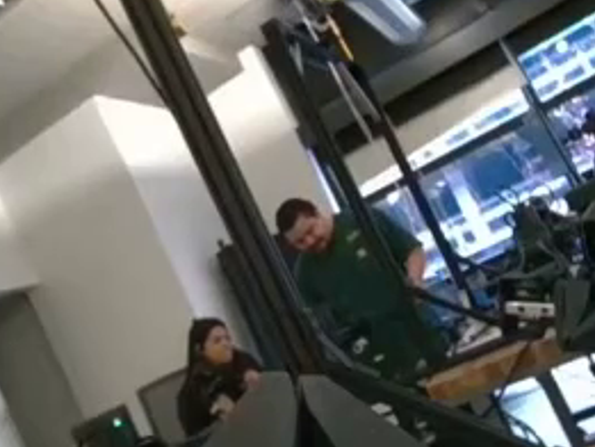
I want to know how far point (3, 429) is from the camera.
12.1 ft

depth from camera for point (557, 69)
14.2 ft

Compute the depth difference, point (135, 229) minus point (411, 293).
6.6 ft

